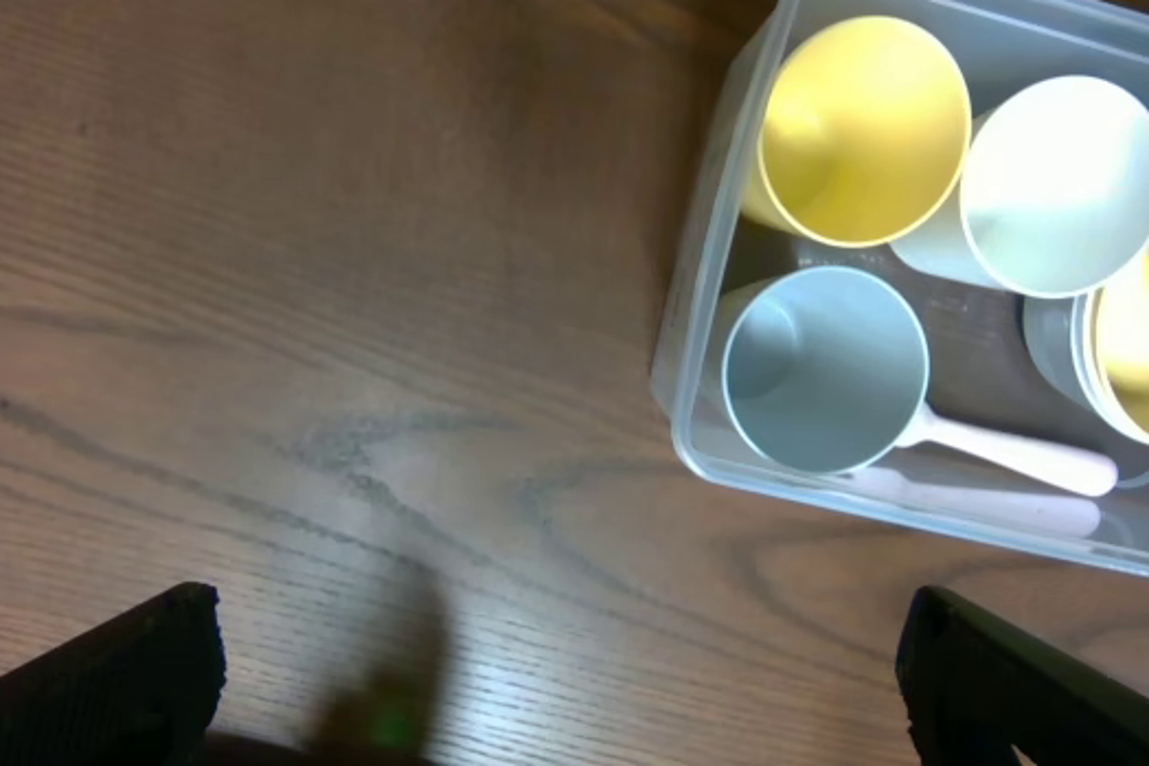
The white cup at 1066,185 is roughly 0.072 m across.
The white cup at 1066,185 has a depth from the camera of 0.265 m.
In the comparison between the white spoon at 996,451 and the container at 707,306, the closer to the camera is the container.
